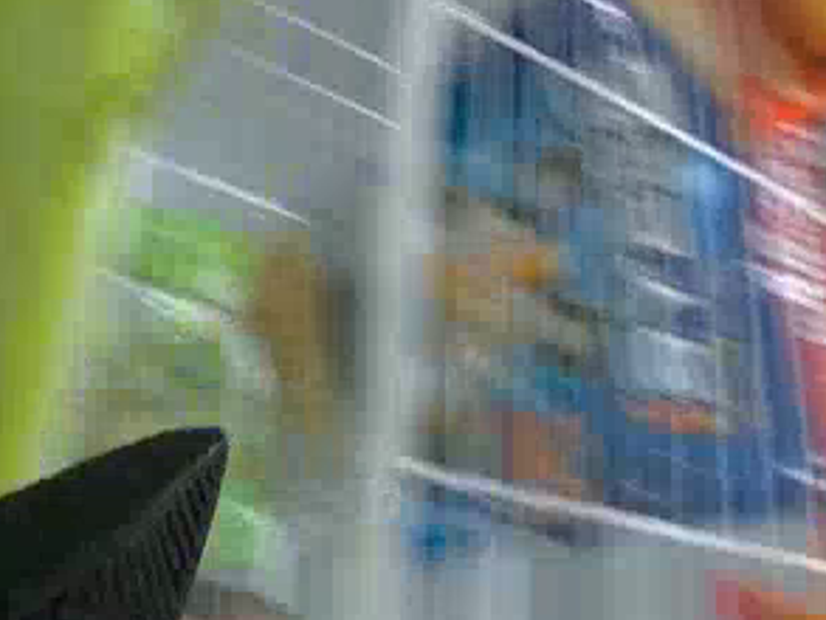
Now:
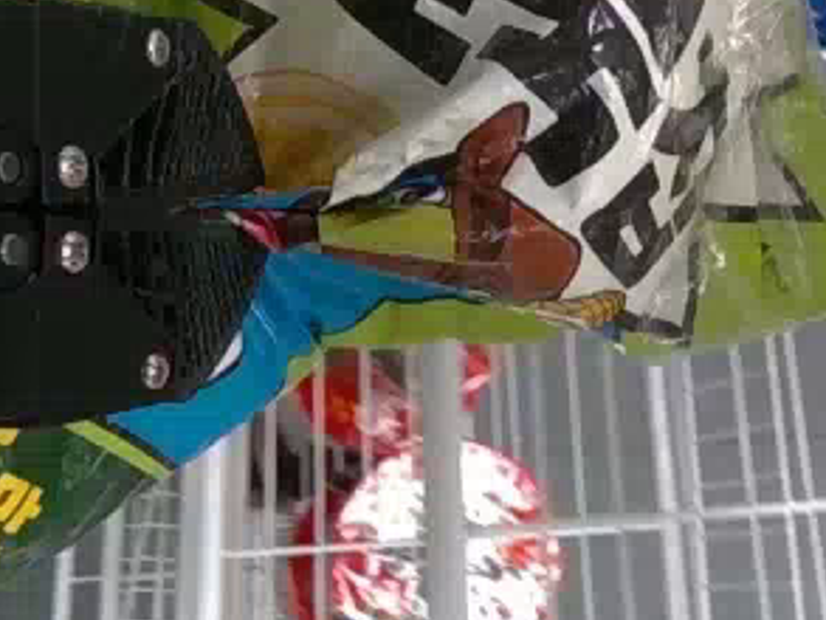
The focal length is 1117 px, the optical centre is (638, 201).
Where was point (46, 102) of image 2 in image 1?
moved
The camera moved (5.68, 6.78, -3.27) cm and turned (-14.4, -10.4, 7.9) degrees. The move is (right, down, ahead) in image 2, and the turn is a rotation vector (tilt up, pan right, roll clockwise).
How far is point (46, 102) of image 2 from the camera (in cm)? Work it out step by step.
Same point in image 1: it moved, so can't triangulate
Depth by eye: about 12.9 cm
